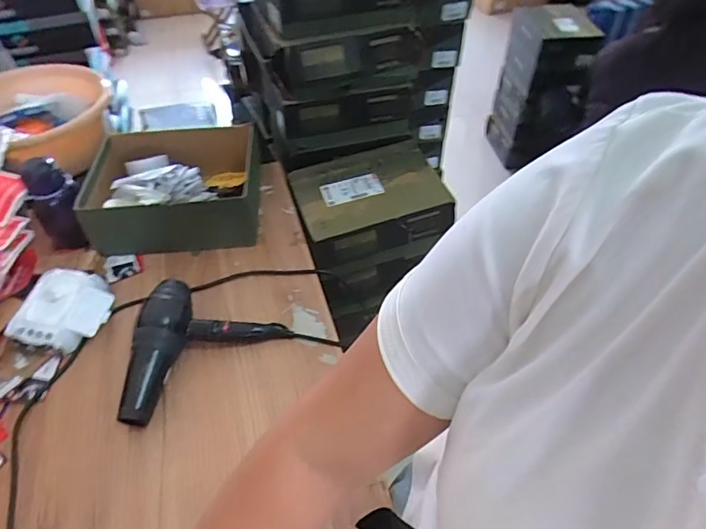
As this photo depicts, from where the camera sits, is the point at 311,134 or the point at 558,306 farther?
the point at 311,134

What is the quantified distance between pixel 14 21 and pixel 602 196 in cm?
219.5

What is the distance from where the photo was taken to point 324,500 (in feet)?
1.173

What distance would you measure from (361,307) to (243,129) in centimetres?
50.3

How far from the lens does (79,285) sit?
2.882ft

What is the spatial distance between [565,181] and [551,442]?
118 millimetres

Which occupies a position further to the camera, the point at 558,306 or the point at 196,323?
the point at 196,323

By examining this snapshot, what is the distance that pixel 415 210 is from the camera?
105.3 cm

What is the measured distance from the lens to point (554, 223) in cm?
22.1

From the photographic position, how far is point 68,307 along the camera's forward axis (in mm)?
854

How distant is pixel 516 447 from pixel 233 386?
0.629 meters

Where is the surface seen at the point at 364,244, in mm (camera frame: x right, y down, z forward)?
(26, -44, 1070)

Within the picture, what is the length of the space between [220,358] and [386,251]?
0.449 m

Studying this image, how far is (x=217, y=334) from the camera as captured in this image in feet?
2.746

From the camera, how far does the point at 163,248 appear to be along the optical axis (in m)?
1.023

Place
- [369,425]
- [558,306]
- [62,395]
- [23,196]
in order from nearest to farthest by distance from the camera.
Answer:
[558,306]
[369,425]
[62,395]
[23,196]

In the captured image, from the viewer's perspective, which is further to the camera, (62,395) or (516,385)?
(62,395)

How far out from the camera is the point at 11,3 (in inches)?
66.68

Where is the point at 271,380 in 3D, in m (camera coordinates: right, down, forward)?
(-0.133, 0.188, 0.798)

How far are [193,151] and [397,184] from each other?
19.14 inches

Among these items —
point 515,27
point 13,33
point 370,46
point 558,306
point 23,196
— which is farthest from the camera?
point 515,27

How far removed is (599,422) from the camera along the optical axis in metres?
0.205

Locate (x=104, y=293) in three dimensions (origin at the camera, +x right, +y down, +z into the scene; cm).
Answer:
(-45.0, 5.3, 89.1)
